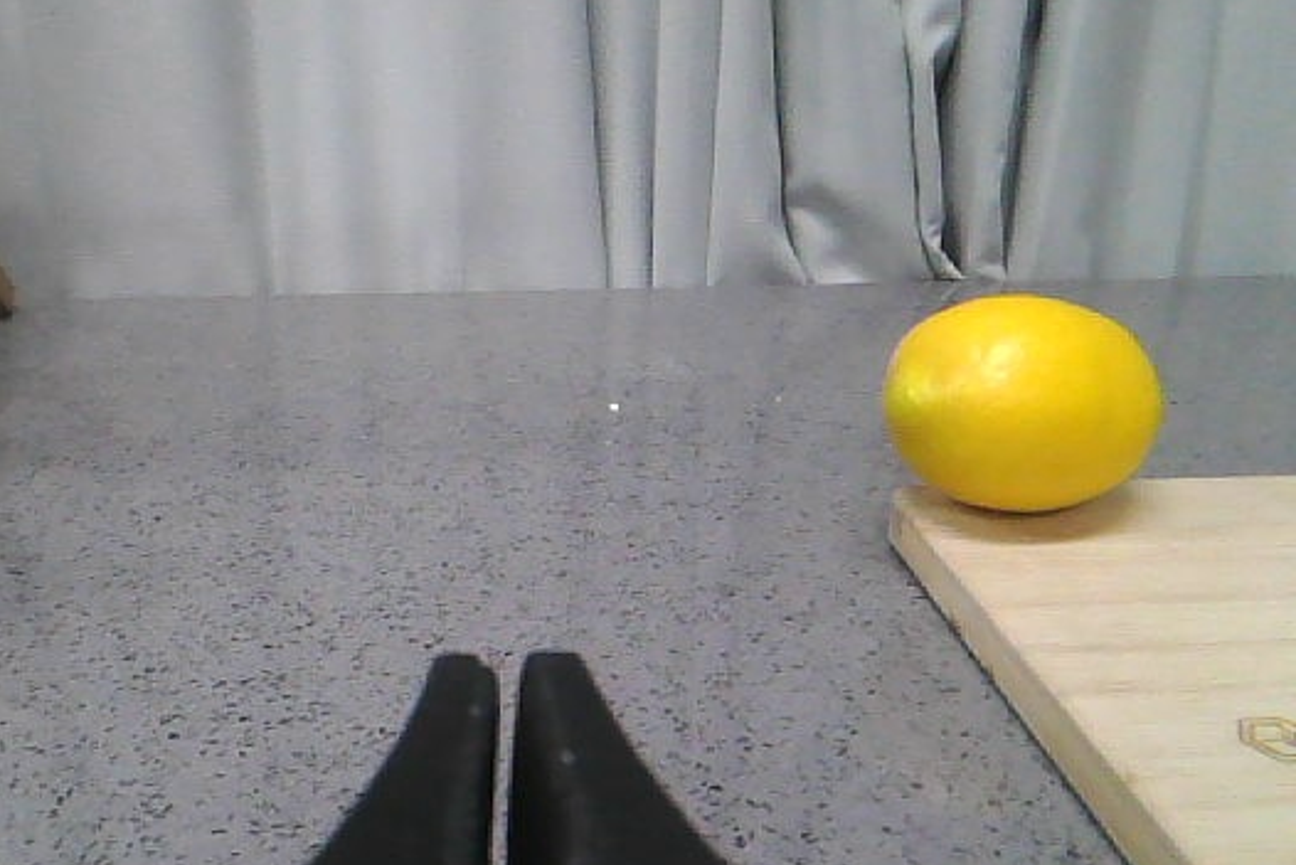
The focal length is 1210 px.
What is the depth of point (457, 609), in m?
0.36
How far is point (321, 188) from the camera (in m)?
0.71
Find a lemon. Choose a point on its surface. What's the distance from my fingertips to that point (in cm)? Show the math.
Where the fingertips would meet: pixel (505, 739), depth ≈ 11.6 cm
Lemon: pixel (1026, 400), depth ≈ 33.7 cm
Forward = object depth - fingertip depth = 33.7 - 11.6 = 22.1 cm
Right of the fingertips ≈ 14.3 cm
Down from the fingertips ≈ -3.1 cm
Straight-line distance = √(forward² + right² + down²) = √(22.1² + 14.3² + (-3.1)²) = 26.5 cm
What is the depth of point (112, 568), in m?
0.39
